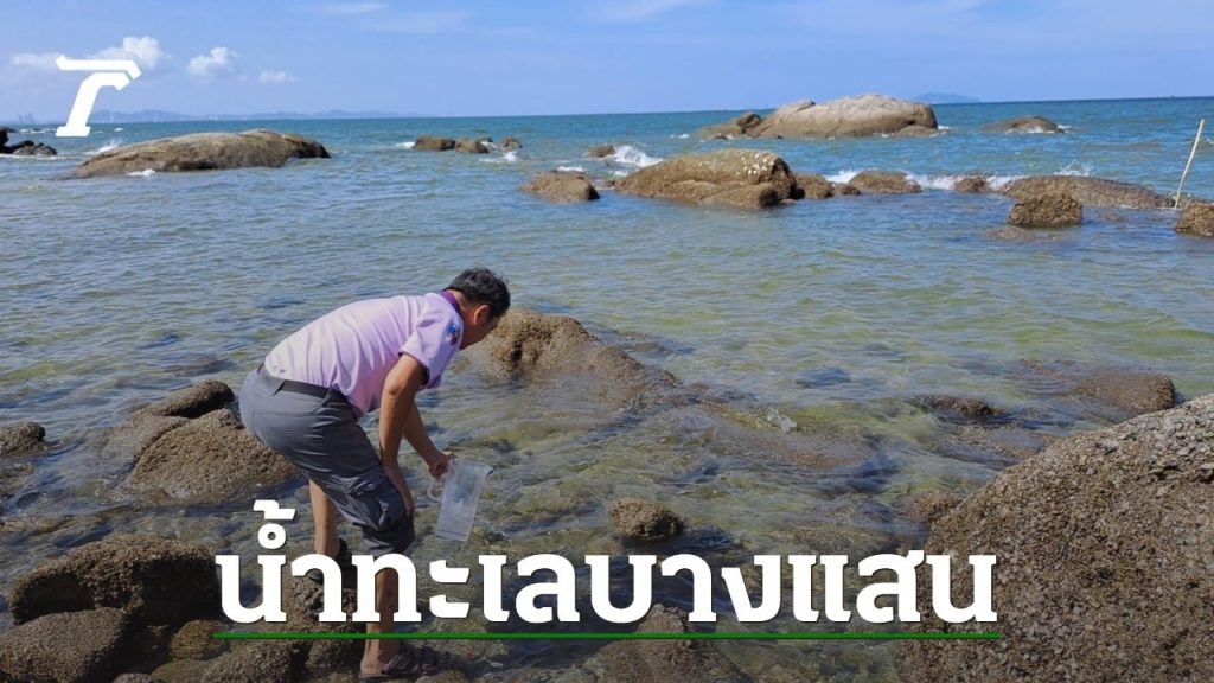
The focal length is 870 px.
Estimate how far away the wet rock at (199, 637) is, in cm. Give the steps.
Edge pixels: (169, 643), (223, 643)
True size ≈ 23.0 cm
Size in the image = 223 − 169 = 54 px
Depth = focal length × true size ÷ size in the image = 870 × 23.0 ÷ 54 = 370.6 cm
